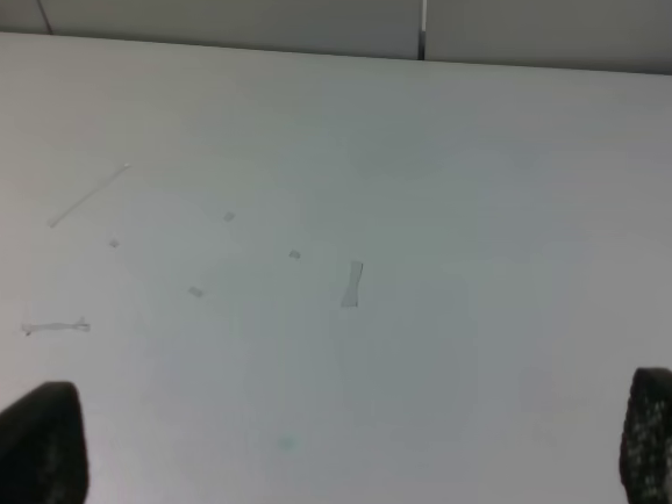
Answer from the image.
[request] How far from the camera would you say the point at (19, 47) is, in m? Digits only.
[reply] 0.753
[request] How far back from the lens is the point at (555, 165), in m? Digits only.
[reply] 0.569
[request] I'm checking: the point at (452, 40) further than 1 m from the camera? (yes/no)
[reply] no
